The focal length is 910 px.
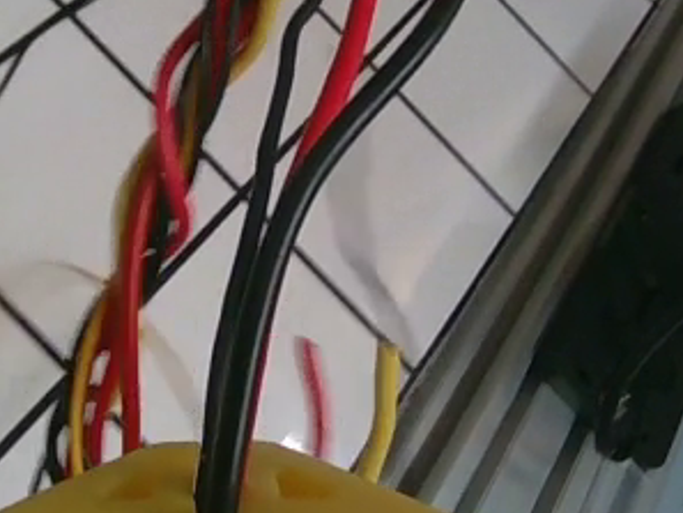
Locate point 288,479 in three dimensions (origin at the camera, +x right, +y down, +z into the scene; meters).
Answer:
(-0.005, 0.020, 0.085)

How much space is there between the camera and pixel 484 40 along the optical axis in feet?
1.512

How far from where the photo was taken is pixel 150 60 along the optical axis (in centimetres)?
35.2

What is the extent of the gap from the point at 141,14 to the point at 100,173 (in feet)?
0.244

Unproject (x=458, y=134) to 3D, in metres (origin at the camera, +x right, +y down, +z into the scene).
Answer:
(0.053, -0.057, 0.432)

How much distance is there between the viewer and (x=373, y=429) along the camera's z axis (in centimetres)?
35.6

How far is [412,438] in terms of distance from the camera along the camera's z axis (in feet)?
1.223

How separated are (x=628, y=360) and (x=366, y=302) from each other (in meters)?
0.124

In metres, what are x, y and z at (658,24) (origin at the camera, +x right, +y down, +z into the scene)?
(0.181, -0.135, 0.547)

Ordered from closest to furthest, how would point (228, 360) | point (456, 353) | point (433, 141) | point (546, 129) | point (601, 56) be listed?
1. point (228, 360)
2. point (456, 353)
3. point (433, 141)
4. point (546, 129)
5. point (601, 56)

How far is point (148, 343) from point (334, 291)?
0.083 meters

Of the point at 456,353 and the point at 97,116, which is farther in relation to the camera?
the point at 456,353

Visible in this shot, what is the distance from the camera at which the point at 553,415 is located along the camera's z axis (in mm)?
413

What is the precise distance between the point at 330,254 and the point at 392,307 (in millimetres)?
34

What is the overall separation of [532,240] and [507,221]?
15mm

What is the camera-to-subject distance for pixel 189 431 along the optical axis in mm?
319

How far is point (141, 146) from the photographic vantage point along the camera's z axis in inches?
13.37

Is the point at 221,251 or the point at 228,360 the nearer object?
the point at 228,360

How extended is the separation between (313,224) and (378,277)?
0.035 metres

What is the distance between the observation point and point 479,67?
45.4cm

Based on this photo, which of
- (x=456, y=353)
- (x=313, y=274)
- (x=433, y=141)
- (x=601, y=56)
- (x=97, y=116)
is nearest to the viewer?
(x=97, y=116)

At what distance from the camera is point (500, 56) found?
46.4 centimetres

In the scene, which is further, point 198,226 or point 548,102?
point 548,102
